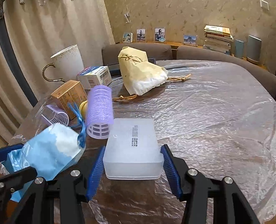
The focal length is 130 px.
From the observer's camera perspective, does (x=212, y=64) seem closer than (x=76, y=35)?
Yes

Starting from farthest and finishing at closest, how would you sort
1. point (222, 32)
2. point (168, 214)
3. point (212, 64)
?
point (222, 32) → point (212, 64) → point (168, 214)

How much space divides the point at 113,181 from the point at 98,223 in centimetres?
6.0

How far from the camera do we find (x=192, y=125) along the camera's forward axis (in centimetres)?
18.7

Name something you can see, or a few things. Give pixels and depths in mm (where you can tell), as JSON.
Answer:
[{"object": "gold handle", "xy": [43, 71]}, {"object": "translucent white plastic box", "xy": [133, 144], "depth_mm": 117}, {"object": "yellow drawstring pouch", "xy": [140, 71], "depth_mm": 247}, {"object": "lilac plastic hair roller", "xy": [100, 111], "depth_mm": 151}, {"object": "plastic-covered round desk", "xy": [223, 123], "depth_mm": 178}]

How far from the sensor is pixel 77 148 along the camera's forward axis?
0.434 ft

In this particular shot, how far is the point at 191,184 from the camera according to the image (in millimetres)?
64

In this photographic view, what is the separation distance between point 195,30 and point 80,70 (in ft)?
4.050

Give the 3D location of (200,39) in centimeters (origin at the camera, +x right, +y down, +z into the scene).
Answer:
(63.8, -75.4, 104.5)

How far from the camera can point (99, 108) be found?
0.153m

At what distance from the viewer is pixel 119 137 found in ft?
0.418

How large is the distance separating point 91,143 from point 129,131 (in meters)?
0.092

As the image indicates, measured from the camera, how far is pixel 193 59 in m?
0.948

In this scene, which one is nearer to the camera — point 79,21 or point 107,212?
point 107,212

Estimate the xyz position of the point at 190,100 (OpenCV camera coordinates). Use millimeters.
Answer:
(101, -23, 231)

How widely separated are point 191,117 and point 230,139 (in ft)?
0.249

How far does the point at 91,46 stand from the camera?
4.569 ft

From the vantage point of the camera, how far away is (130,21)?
1.352 m
